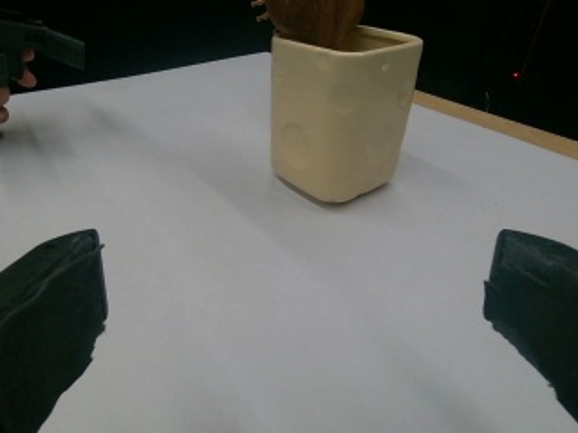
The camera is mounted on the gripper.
<question>please estimate depth for the point at (533, 377)
(in inches) A rough figure will do. Just the number.</question>
<answer>7</answer>
<question>Looking at this photo, is the point at (24, 127) or the point at (342, 311) farther from where the picture was taken?</question>
<answer>point at (24, 127)</answer>
<question>Checking: how far is the point at (111, 258) from my camera right now (inches)? A rough figure will do. Just the number.</question>
<answer>9</answer>
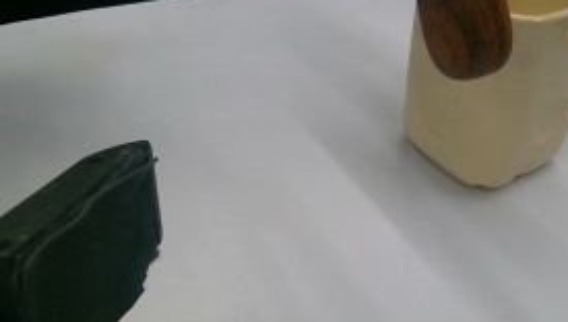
<question>please estimate depth for the point at (345, 133)
(in inches) A rough figure will do. Just the number.</question>
<answer>12</answer>
<question>Looking at this photo, is the point at (453, 203) or the point at (87, 182) farther from where the picture was taken?</question>
<answer>point at (453, 203)</answer>
<question>Checking: how far is the point at (139, 164) from my camera right now (inches)? A rough figure will do. Just the number.</question>
<answer>3</answer>
